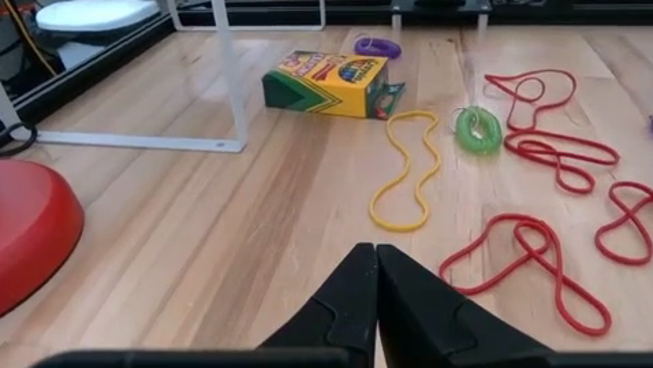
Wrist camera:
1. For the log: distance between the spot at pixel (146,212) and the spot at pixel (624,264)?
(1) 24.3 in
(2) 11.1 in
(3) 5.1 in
2
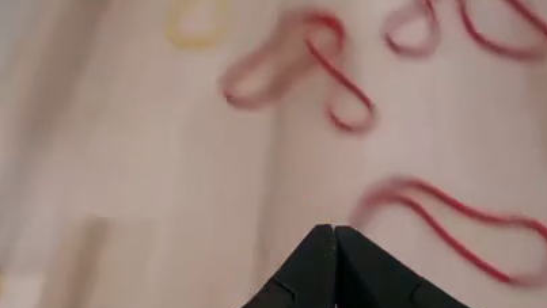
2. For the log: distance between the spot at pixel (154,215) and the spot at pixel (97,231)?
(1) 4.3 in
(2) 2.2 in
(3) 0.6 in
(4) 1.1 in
4
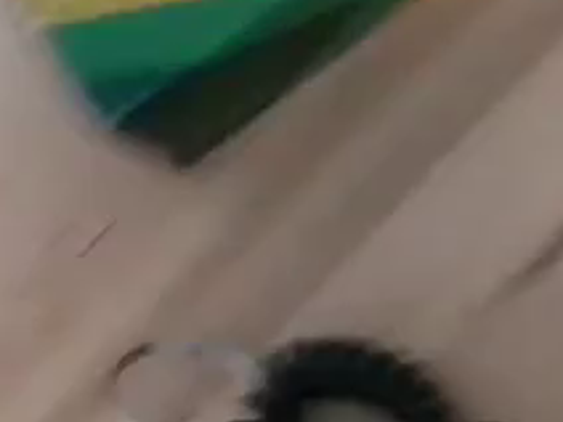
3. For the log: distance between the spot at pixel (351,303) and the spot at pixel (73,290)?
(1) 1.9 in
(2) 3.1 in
1
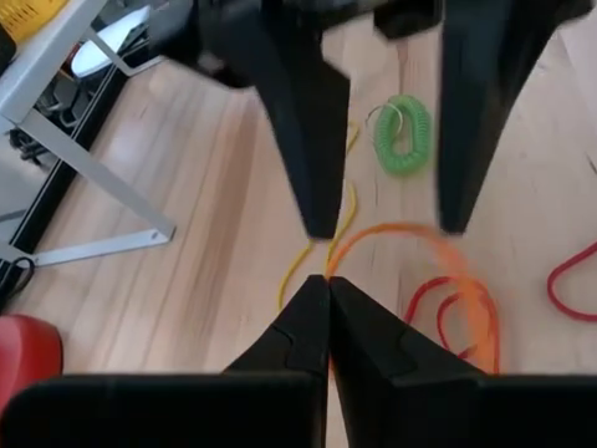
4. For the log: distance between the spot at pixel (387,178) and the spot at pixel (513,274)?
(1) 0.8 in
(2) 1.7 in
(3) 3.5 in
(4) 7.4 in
3
